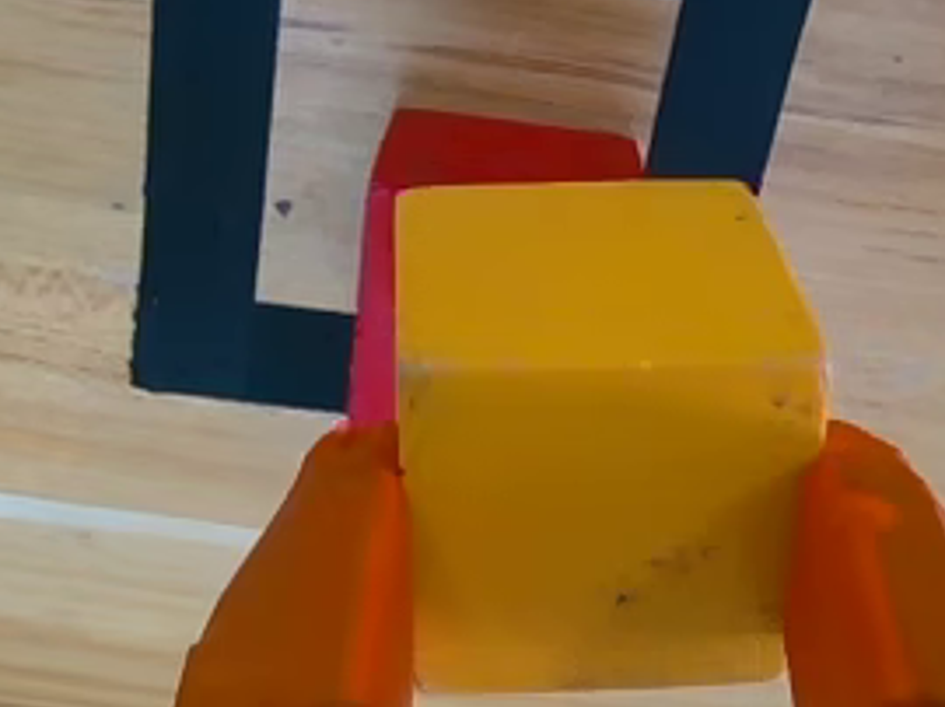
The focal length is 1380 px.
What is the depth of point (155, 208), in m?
0.231
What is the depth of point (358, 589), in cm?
11.5
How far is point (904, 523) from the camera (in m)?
0.120
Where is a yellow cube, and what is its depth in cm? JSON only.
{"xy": [614, 355], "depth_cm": 12.8}
